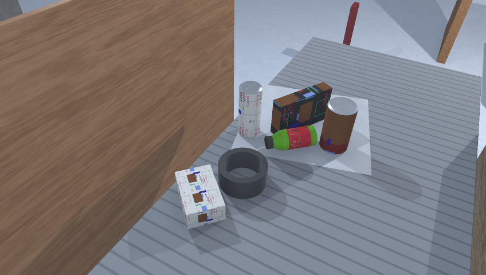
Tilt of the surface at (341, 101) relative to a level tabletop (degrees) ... 0
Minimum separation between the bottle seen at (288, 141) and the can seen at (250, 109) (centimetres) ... 3.6
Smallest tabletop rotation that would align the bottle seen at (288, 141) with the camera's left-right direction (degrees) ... 15
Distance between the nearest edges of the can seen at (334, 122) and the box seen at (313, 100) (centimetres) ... 5.7
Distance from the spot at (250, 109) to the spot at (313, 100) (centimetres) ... 16.2
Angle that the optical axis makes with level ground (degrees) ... 40
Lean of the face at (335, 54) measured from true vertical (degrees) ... 90
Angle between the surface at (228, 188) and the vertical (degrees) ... 0
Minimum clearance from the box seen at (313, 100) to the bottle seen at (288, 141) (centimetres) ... 0.9
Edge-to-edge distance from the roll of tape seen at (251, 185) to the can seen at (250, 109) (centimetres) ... 8.5
